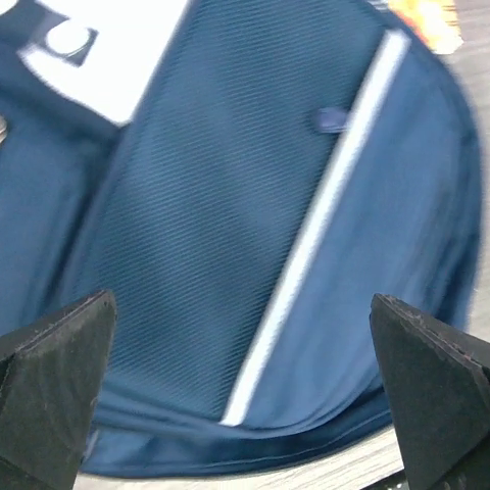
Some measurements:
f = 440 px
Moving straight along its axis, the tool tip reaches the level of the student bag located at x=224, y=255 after 0.060m.
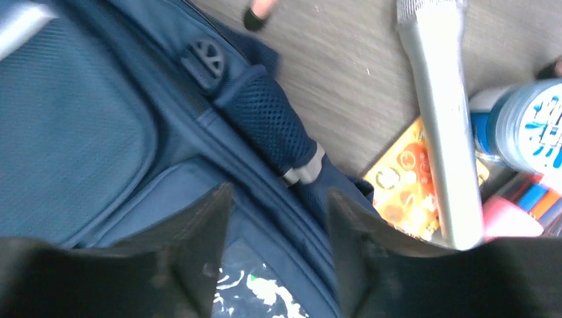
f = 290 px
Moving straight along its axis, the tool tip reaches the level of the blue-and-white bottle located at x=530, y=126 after 0.055m.
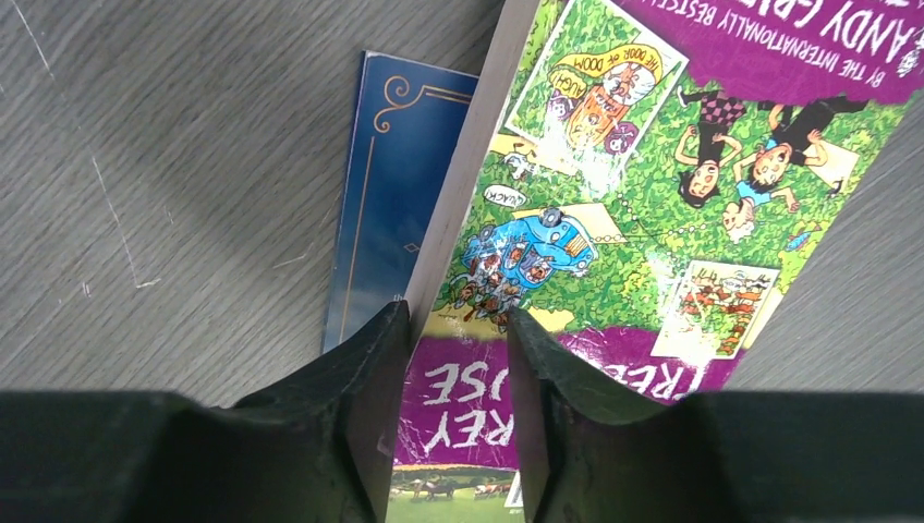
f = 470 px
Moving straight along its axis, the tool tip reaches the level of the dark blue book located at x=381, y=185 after 0.033m.
